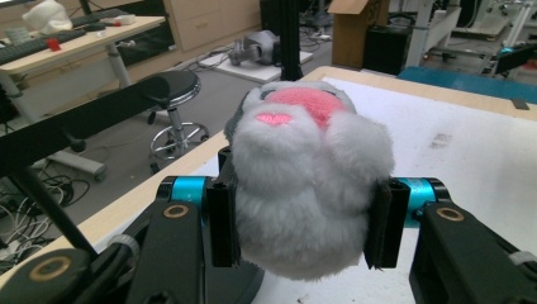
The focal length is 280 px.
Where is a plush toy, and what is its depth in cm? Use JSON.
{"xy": [312, 150], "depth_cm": 7.6}
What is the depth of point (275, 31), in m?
3.108
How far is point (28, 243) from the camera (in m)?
1.123
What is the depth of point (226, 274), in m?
0.278
